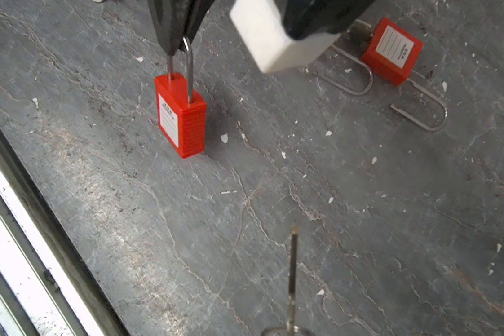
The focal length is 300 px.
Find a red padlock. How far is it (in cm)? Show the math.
Position in the image: (180, 101)
Endpoints: (157, 100), (200, 96)
Span in the image = sqrt((200 - 157)^2 + (100 - 96)^2) = 43 px
Actual span ≈ 3.1 cm
Depth = focal length * actual span / span in the image = 300 * 3.1 / 43 = 21.6 cm
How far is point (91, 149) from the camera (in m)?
0.259
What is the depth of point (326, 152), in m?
0.287
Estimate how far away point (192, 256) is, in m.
0.264
